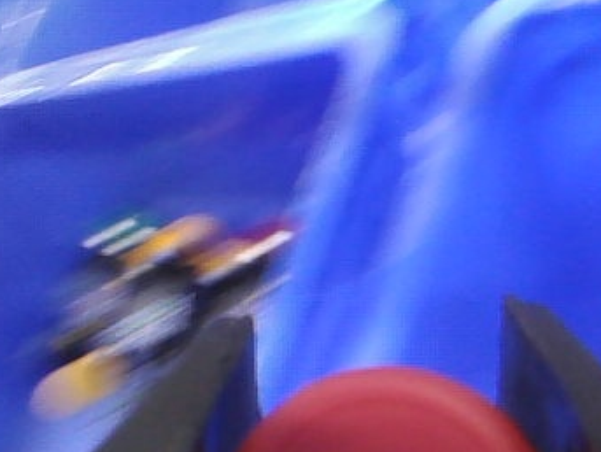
Compute the depth of the surface at <225, 77> in camera coordinates.
Answer:
44.6 cm
Please tell me whether the surface at <84, 42> or the surface at <183, 370> is farther from the camera.
Answer:
The surface at <84, 42>
Give the 3D distance separating the surface at <142, 176> and the surface at <53, 139>.
Answer:
6.7 cm
If you stretched a string from the surface at <426, 207> straight to the surface at <225, 77>, how long would it be?
Answer:
18.7 cm
